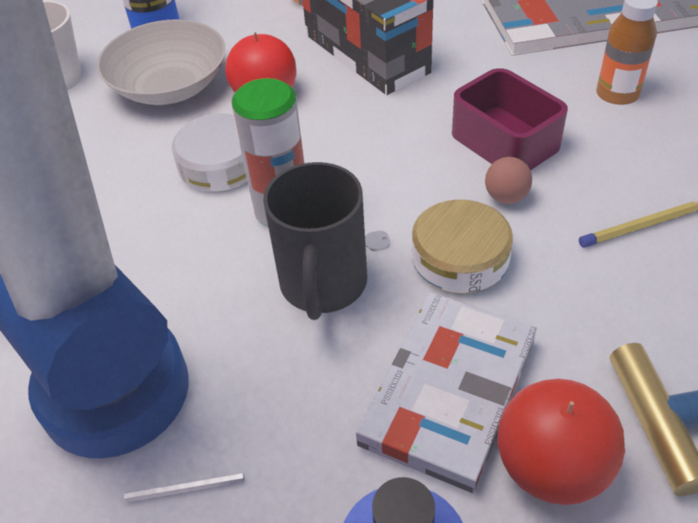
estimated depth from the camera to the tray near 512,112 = 79.5 centimeters
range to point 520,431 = 49.2 centimeters
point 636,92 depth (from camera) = 79.6 centimeters
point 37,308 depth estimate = 47.3 centimeters
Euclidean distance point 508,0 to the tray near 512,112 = 19.9 centimeters
